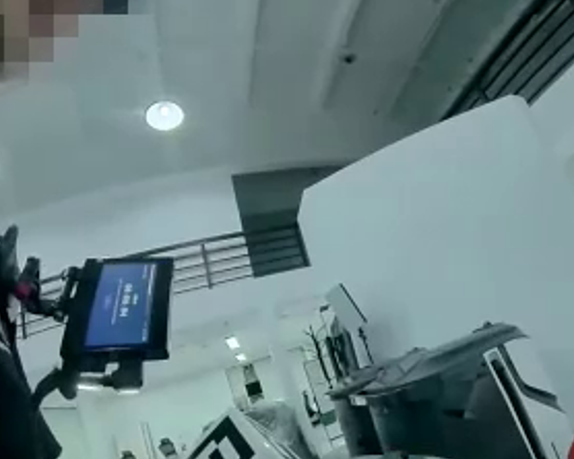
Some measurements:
Looking at this photo, what's the depth of pixel [511, 147] in metres?
1.22 metres

Estimate depth: pixel [193, 255]. Report lengths in metres.
5.02 metres

How far away does pixel [572, 100] sit from the point where this was shot in metres?
1.96 metres

What's the distance from my viewpoint to pixel [201, 65] in metres?
5.11 metres

